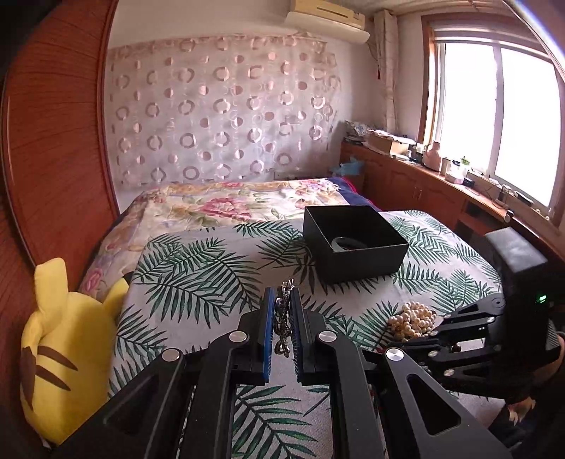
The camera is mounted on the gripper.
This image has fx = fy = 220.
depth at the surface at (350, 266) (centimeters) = 27.5
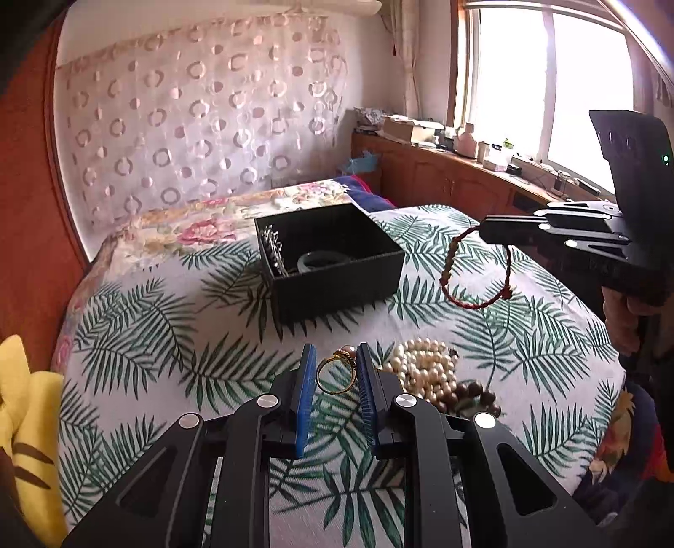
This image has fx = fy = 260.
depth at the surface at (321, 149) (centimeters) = 198.6
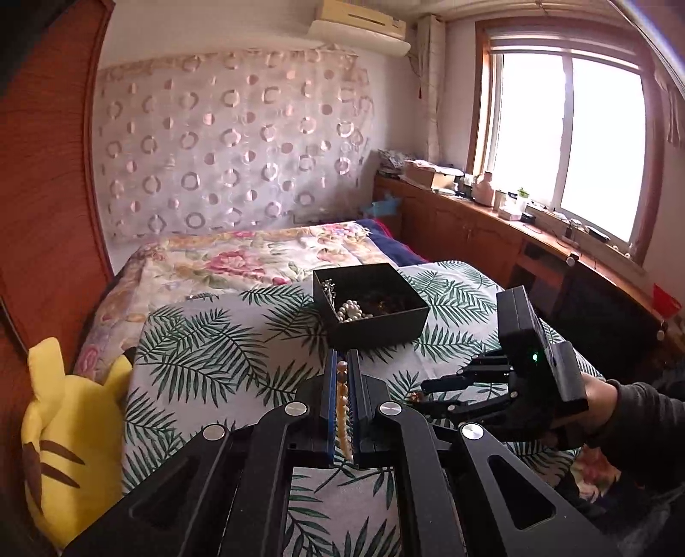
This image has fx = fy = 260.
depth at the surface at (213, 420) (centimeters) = 23.1
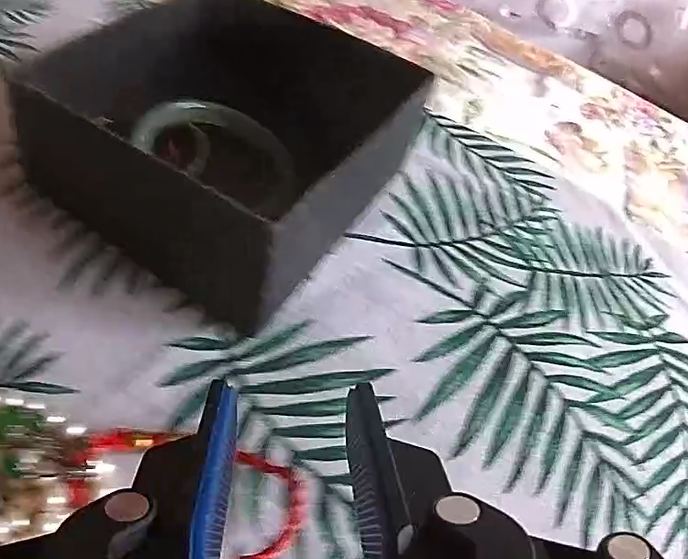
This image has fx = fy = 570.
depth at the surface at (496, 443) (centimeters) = 19.2
